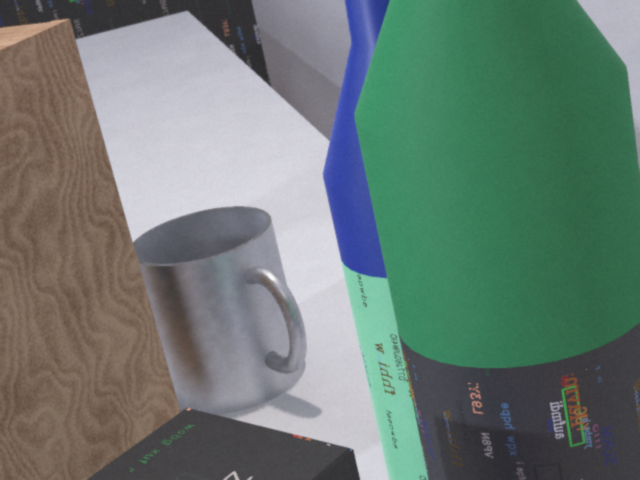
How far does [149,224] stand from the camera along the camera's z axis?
1077 mm

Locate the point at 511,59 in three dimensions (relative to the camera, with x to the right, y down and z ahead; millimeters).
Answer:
(56, -53, 364)

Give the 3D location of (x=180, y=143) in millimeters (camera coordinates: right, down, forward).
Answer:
(-145, -100, 1297)

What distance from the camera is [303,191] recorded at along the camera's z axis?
1074 mm

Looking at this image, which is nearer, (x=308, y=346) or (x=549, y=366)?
(x=549, y=366)

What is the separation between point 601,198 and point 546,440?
0.08 metres

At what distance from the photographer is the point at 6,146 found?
58.4 cm

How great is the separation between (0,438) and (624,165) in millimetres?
332

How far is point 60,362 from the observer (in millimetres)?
616

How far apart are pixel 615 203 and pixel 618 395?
64mm

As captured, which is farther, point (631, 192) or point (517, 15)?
point (631, 192)

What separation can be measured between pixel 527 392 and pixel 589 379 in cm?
2.0

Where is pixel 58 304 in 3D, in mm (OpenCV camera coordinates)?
(-129, 32, 615)

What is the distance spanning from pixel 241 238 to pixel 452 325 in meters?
0.40

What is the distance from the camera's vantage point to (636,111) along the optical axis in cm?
78.3

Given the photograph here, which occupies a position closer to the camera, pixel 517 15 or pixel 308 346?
pixel 517 15

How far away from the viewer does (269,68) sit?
6.821 feet

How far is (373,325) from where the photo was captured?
19.85 inches

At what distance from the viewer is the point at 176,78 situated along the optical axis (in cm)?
158.4

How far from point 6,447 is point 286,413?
0.18 meters

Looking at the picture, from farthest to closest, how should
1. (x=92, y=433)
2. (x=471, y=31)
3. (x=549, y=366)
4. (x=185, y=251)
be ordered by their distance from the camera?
(x=185, y=251) > (x=92, y=433) > (x=549, y=366) > (x=471, y=31)

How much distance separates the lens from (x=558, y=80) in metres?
0.36

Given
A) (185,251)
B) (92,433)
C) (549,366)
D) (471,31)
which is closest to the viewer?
(471,31)
